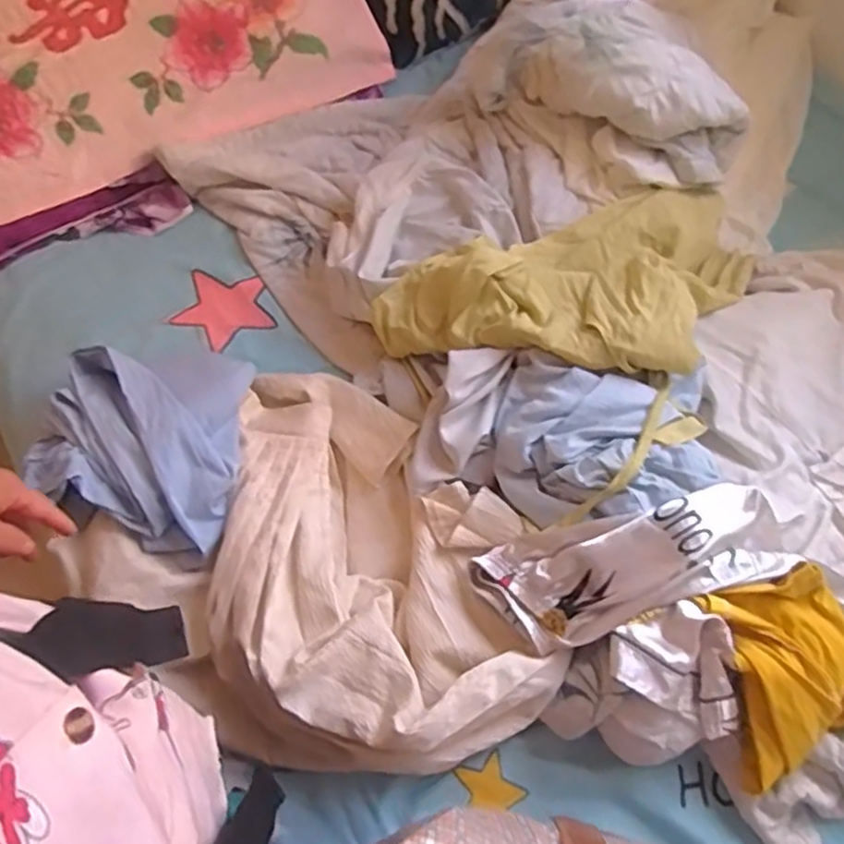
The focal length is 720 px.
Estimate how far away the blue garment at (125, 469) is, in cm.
81.2
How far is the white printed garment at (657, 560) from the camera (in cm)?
67.7
